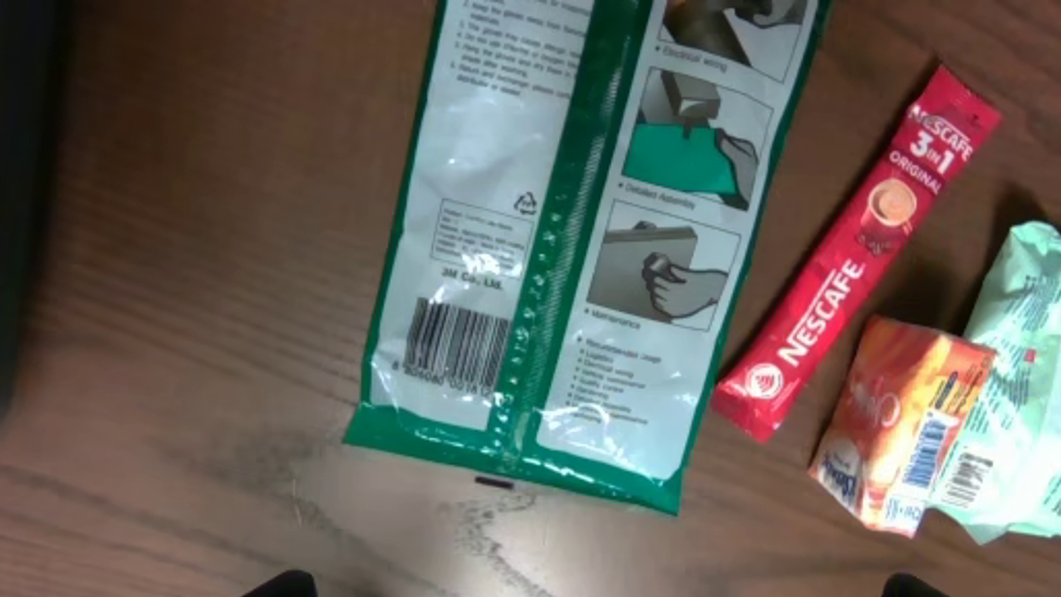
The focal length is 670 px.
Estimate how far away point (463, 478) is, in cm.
28.4
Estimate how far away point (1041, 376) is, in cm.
26.2
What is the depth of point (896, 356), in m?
0.25
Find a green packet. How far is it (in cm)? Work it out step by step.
Position in the image: (543, 228)
Opposite edges: (403, 183), (751, 257)
Size in the image = sqrt((751 - 403)^2 + (257 - 183)^2) = 356 px
Physical size: about 13.2 cm
Depth = focal length * physical size / size in the image = 670 * 13.2 / 356 = 24.8 cm
